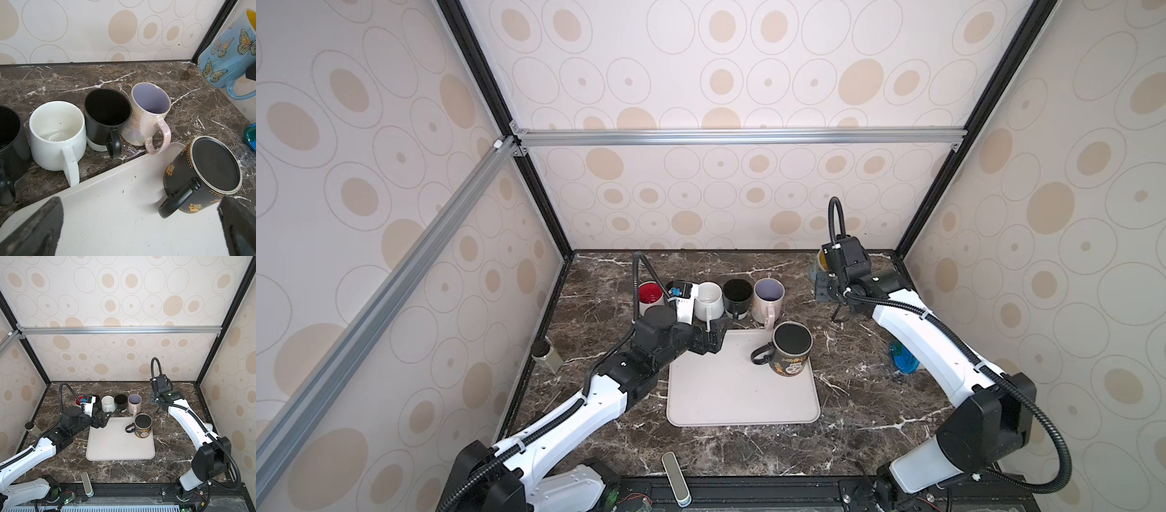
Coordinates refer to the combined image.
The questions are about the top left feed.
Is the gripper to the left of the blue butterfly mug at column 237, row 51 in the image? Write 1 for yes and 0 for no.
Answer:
1
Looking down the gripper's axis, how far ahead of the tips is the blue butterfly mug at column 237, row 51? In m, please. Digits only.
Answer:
0.222
